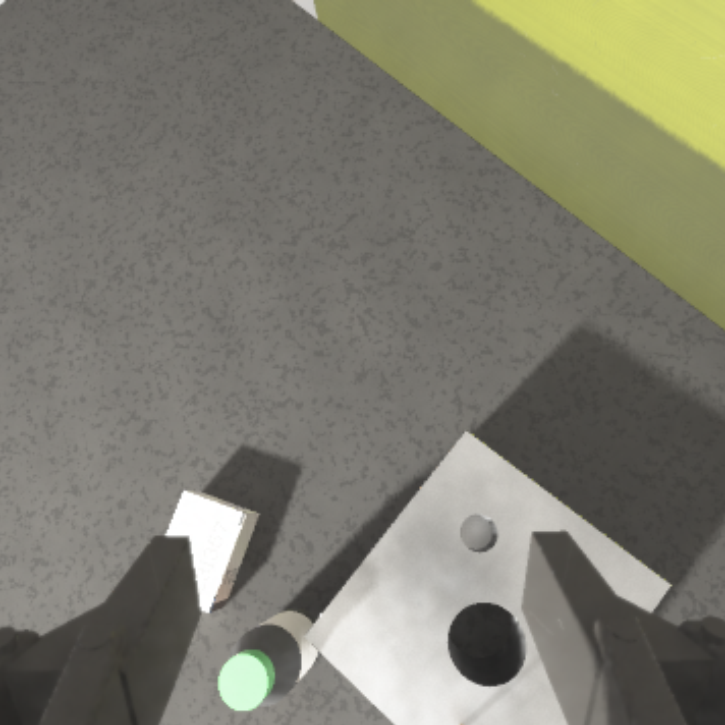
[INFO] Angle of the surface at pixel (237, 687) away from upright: 90 degrees
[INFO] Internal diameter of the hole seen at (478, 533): 2.5 cm
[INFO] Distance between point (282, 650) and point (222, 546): 10.6 cm
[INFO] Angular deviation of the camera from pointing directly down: 19 degrees
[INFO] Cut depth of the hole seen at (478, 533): 3.7 cm
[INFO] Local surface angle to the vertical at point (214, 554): 90 degrees
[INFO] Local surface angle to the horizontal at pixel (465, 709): 0 degrees
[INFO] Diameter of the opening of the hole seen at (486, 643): 4.9 cm
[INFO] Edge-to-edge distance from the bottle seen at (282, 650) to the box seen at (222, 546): 4.0 cm
